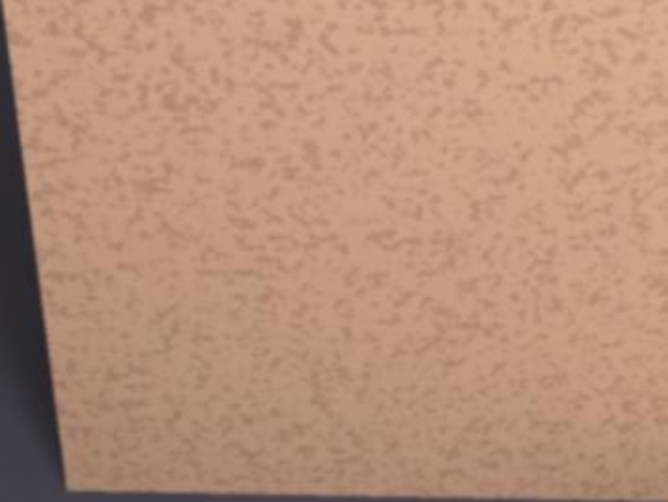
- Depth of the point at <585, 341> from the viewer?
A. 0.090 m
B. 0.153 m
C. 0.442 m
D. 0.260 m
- C
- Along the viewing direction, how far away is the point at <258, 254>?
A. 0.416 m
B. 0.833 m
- A
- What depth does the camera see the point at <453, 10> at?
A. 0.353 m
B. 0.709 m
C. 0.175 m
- A
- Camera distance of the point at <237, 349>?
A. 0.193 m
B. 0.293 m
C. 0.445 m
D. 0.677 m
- C
